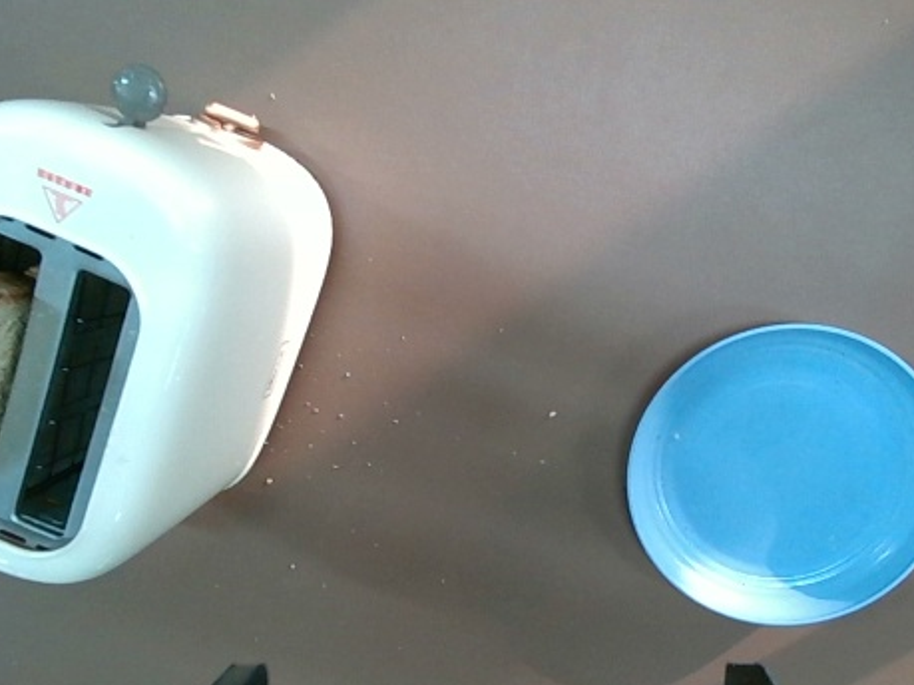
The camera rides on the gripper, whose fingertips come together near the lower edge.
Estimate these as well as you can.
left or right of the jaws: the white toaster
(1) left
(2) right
(1)
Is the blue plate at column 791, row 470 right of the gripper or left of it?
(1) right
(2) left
(1)
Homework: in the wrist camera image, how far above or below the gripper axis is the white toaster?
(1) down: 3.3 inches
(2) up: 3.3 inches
(2)
